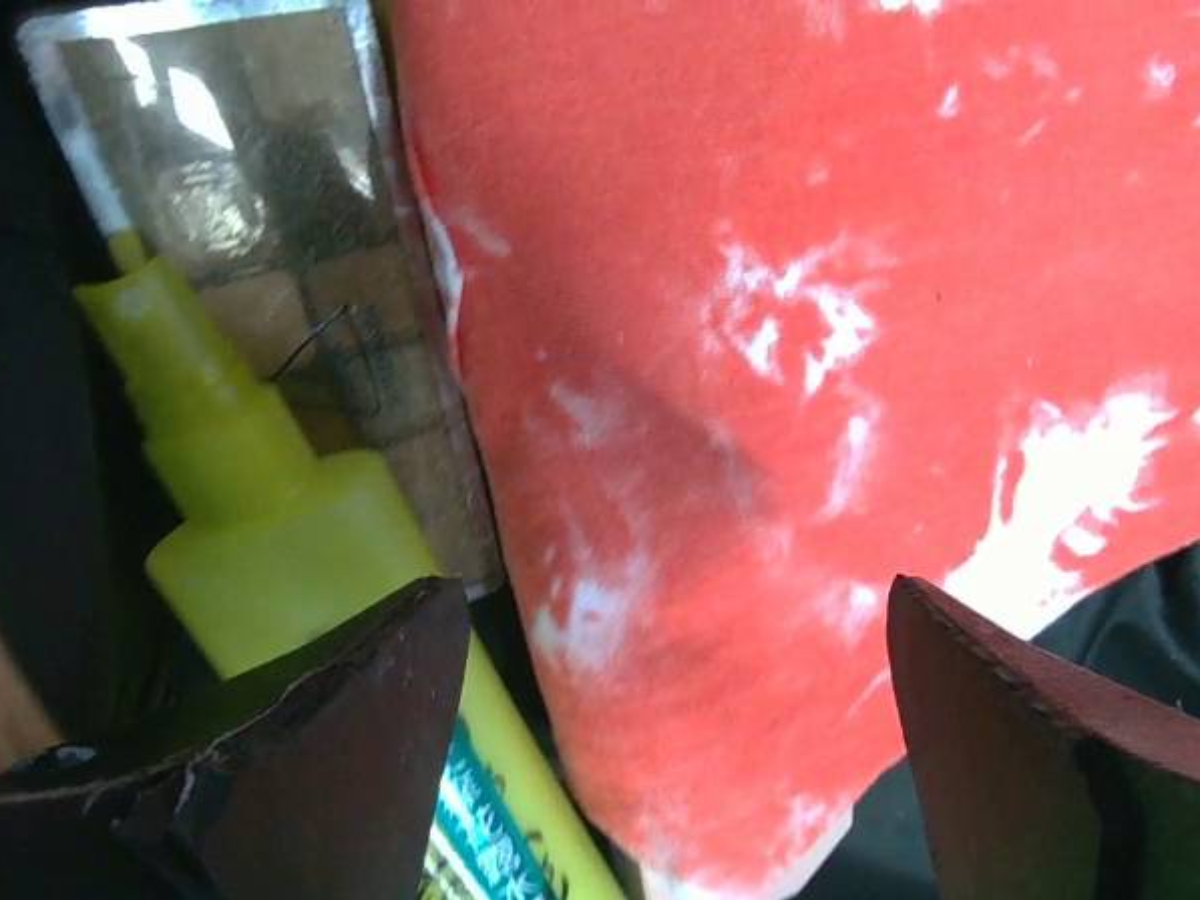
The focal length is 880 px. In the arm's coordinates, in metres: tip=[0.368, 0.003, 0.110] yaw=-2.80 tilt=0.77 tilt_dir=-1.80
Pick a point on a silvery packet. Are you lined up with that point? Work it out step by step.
Silvery packet: pixel (282, 219)
Going straight down, the gripper lands at: (593, 548)
Offset right in the picture ≈ -0.052 m
Offset up in the picture ≈ 0.064 m
Picture right, in the arm's axes = (cos(yaw), sin(yaw)) = (cos(-2.80), sin(-2.80)) = (-0.942, -0.335)
Picture up, in the arm's axes = (-sin(yaw), cos(yaw)) = (0.335, -0.942)
Move = offset right * picture right + offset up * picture up = -0.052 * (-0.942, -0.335) + 0.064 * (0.335, -0.942) = (0.070, -0.043) m
Goal = tip + move = (0.368, 0.003) + (0.070, -0.043) = (0.438, -0.040) m
Length of the move = sqrt(0.070^2 + (-0.043)^2) = 0.082 m
Lined up (within 0.02 m)? 0.082 >= 0.02, so no
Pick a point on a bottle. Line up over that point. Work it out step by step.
Bottle: pixel (282, 541)
Going straight down, the gripper lands at: (593, 548)
Offset right in the picture ≈ -0.058 m
Offset up in the picture ≈ 0.011 m
Picture right, in the arm's axes = (cos(yaw), sin(yaw)) = (cos(-2.80), sin(-2.80)) = (-0.942, -0.335)
Picture up, in the arm's axes = (-sin(yaw), cos(yaw)) = (0.335, -0.942)
Move = offset right * picture right + offset up * picture up = -0.058 * (-0.942, -0.335) + 0.011 * (0.335, -0.942) = (0.058, 0.009) m
Goal = tip + move = (0.368, 0.003) + (0.058, 0.009) = (0.426, 0.012) m
Length of the move = sqrt(0.058^2 + 0.009^2) = 0.059 m
Lined up before the move (within 0.02 m)? 0.059 >= 0.02, so no
